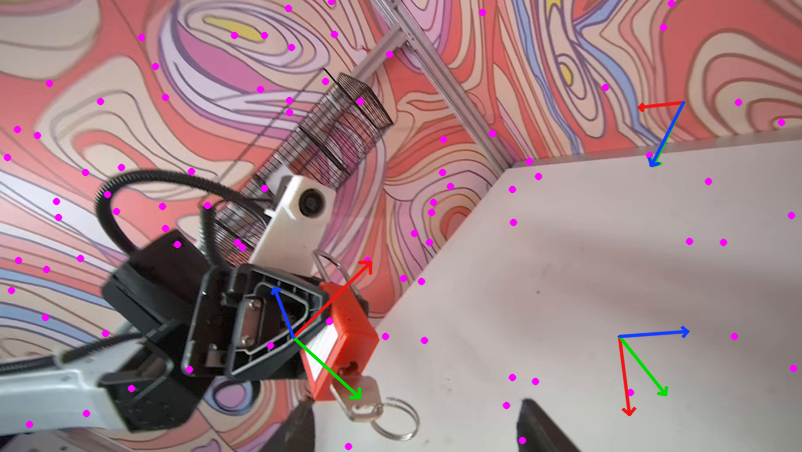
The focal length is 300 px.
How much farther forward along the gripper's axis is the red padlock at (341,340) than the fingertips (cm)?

4.7

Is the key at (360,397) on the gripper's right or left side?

left

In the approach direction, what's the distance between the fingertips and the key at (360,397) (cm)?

3.1

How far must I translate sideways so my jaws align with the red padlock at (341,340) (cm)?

left by 3.2

